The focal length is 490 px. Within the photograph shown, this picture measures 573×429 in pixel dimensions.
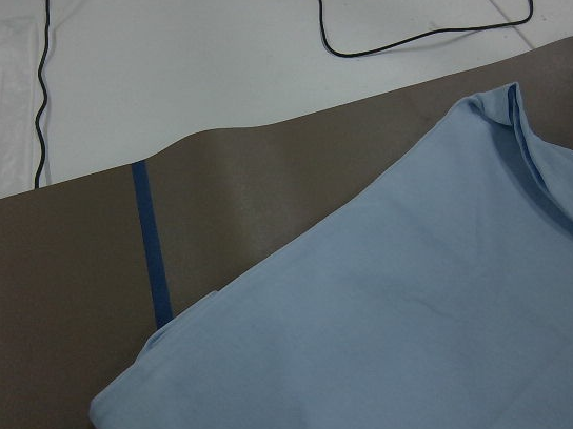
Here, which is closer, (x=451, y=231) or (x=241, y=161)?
(x=451, y=231)

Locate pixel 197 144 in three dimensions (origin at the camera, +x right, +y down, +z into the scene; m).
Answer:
(-0.063, -0.049, 0.349)

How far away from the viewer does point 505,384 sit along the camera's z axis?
0.244 m

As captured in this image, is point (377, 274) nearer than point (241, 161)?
Yes

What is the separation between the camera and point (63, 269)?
12.01 inches

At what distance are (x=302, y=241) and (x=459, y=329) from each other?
10.3 centimetres

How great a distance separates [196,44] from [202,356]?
1.381ft

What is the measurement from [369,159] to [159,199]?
0.142 metres

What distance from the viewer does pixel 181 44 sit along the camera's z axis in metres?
0.581

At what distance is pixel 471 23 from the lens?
1.829ft

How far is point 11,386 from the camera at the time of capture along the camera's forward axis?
0.268 metres

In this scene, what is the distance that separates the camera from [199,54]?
569mm

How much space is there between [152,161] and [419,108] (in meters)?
0.193

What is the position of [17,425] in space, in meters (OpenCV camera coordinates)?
(-0.141, 0.111, 0.256)

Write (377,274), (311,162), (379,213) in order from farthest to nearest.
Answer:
(311,162)
(379,213)
(377,274)

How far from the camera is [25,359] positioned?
0.276 metres

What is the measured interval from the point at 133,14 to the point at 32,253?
41.0 centimetres

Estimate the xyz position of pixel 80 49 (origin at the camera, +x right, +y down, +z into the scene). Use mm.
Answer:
(-242, -194, 589)

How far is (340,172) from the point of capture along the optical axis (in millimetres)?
326

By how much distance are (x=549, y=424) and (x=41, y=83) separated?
0.579 meters

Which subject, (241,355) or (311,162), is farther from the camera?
(311,162)

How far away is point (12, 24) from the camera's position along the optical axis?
0.627 meters

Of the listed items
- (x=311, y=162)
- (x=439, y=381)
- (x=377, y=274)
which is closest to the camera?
(x=439, y=381)
